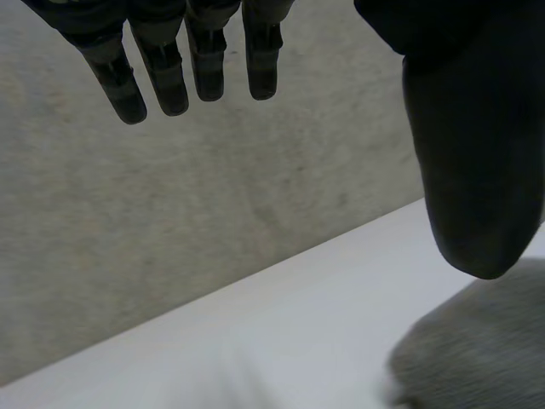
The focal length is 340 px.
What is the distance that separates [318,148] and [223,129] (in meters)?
0.210

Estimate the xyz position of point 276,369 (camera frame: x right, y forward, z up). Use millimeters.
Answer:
(3, 361, -176)

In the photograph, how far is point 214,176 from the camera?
0.645 meters

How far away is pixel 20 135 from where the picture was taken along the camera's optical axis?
53.3cm

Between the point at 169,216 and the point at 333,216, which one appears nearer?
the point at 169,216

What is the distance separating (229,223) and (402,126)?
18.85 inches

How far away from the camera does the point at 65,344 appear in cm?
56.3

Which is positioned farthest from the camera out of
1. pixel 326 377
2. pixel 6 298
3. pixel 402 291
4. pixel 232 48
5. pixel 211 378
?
pixel 232 48

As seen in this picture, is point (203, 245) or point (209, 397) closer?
point (209, 397)

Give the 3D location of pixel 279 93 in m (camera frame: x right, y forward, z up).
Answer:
(0.013, 0.687, 0.235)

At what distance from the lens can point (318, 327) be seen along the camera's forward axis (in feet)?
1.365

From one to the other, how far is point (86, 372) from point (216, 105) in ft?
1.624

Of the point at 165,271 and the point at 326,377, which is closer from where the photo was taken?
the point at 326,377

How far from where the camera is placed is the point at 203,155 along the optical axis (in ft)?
2.090

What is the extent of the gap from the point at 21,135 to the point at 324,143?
21.70 inches

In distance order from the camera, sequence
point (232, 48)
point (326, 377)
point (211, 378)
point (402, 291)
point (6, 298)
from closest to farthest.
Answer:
point (326, 377)
point (211, 378)
point (402, 291)
point (6, 298)
point (232, 48)

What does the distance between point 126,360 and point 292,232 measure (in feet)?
1.241

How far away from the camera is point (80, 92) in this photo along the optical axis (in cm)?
56.2

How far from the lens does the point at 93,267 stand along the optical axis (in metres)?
0.575

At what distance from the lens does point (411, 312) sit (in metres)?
0.385

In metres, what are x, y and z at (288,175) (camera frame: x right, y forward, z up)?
(0.031, 0.699, 0.067)

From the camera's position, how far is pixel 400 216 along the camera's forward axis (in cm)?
73.6

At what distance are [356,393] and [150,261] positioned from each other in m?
0.437
